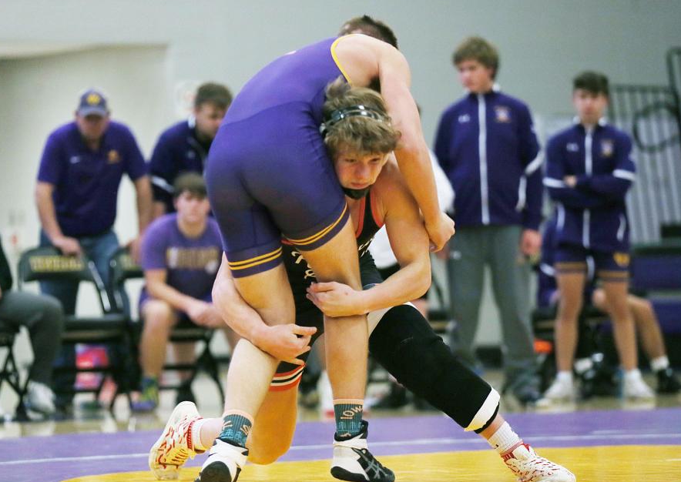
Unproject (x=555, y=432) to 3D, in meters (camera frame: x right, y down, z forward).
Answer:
(0.87, 0.78, 9.92)

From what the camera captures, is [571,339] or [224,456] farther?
[571,339]

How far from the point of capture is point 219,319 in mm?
13644

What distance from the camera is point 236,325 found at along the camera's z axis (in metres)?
6.25

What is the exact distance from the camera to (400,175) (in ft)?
21.5

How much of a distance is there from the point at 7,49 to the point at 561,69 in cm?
543

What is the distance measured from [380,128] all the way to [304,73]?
40 cm

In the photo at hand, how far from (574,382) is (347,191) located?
1117cm

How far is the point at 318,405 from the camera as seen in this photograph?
1443cm

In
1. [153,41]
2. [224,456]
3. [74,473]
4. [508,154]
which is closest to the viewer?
[224,456]

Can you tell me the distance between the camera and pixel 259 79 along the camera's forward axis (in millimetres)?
6352

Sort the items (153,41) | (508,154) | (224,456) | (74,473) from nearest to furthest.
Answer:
(224,456) → (74,473) → (508,154) → (153,41)

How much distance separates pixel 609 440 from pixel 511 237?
197 inches

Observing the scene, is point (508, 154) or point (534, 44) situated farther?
point (534, 44)

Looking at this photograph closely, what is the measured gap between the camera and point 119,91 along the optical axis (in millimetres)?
22241

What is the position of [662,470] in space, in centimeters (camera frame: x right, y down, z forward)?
(92, 66, 698)

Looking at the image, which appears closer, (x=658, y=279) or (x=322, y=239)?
(x=322, y=239)

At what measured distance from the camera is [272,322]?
6204 mm

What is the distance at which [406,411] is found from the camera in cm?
1359

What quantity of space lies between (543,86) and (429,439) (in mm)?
14439

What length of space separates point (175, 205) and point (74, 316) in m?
1.13

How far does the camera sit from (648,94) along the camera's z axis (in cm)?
2425

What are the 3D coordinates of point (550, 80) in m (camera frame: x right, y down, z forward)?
(2.06, -1.57, 23.96)
